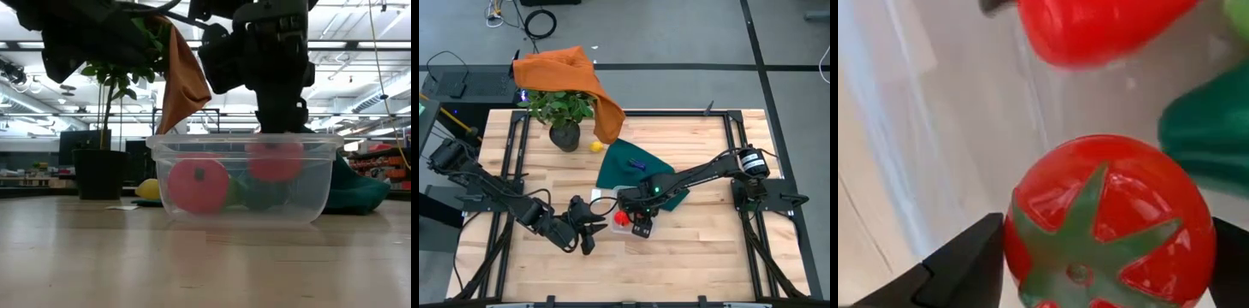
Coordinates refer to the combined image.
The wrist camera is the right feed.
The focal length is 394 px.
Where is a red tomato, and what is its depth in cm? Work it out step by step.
Location: (1108, 236)
Edge pixels: (1014, 188), (1206, 289)
Size in pixels = sqrt((1206 - 1014)^2 + (289 - 188)^2) = 217 px
Actual size ≈ 5.0 cm
Distance = focal length * actual size / size in pixels = 394 * 5.0 / 217 = 9.1 cm
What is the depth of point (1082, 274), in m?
0.09
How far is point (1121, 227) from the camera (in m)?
0.08
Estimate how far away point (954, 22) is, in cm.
16.1
